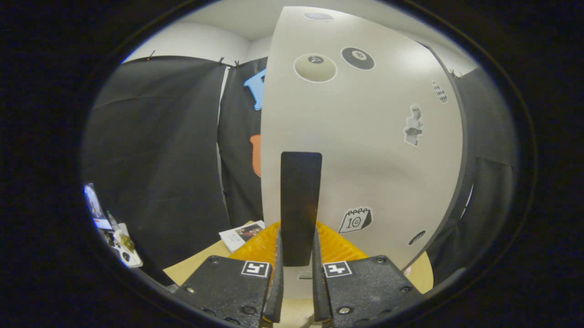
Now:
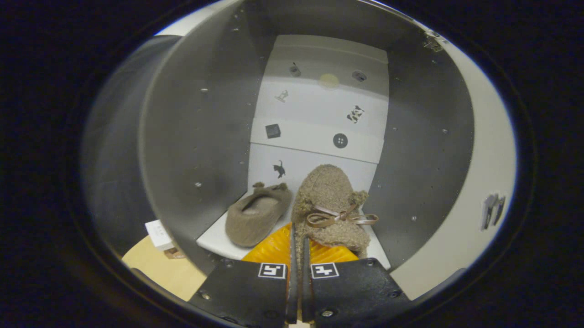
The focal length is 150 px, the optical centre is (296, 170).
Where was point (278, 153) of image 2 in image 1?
hidden
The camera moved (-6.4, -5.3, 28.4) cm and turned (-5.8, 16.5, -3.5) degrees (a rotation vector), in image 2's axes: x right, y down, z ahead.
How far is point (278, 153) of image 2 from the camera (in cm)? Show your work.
Match in image 1: hidden, so can't triangulate
Estimated depth ≈ 37.3 cm
